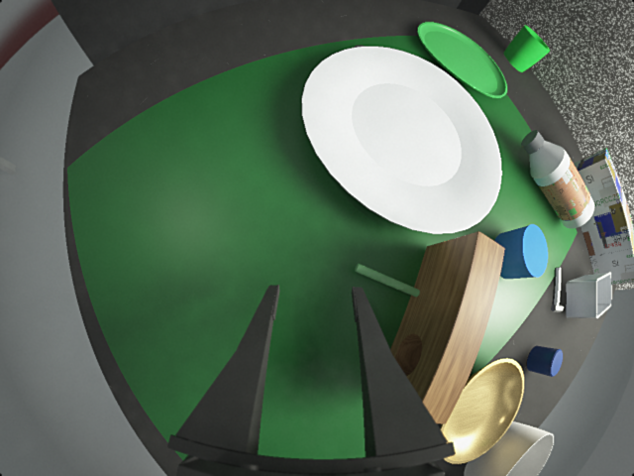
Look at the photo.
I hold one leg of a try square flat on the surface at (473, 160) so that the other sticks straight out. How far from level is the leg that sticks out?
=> ~69°.
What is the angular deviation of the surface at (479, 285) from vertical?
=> ~90°.
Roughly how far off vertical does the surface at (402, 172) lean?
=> ~90°.
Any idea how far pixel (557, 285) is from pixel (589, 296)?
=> ~61 millimetres.
